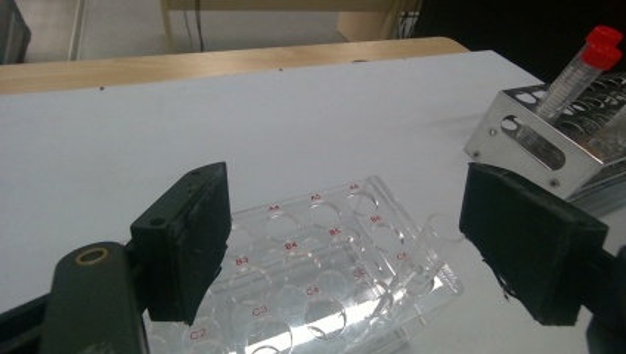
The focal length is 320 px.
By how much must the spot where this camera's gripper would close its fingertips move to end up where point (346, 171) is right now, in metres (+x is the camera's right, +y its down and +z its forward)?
(0.021, -0.011, 0.181)

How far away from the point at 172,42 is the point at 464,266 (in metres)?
1.561

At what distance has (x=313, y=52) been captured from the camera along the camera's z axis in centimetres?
49.4

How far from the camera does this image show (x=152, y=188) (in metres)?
0.250

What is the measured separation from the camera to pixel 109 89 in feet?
1.075

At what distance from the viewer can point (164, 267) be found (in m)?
0.066

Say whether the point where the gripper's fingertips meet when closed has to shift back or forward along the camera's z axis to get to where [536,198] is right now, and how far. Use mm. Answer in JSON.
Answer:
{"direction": "back", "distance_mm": 37}

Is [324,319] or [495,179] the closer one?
[495,179]

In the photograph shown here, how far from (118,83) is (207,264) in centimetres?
37.2

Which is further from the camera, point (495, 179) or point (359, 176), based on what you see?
point (359, 176)

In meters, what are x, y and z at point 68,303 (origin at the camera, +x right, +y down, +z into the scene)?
(-0.038, 0.020, 0.050)

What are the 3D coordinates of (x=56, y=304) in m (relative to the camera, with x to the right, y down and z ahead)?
(-0.040, 0.020, 0.050)

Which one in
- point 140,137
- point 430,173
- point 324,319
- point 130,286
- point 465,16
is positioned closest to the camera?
point 130,286

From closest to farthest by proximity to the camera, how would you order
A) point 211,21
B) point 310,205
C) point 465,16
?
point 310,205
point 465,16
point 211,21

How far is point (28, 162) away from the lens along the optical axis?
0.814ft

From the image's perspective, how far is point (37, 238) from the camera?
0.208 meters

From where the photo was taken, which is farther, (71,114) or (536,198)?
(71,114)

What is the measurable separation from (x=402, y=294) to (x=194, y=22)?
159.2cm

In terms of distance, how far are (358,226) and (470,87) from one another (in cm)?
37.3

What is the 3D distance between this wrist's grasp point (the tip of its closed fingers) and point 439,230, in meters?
0.044

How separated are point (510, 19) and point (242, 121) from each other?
3.688 feet

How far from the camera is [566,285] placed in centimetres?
6.9

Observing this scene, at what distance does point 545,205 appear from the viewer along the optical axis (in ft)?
0.239

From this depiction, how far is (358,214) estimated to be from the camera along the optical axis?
0.563 ft

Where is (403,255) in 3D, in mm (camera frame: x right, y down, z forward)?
(46, 39, 158)

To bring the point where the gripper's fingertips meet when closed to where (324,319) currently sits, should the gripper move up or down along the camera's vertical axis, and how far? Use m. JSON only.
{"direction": "down", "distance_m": 0.053}

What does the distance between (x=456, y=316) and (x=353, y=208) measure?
0.113 m
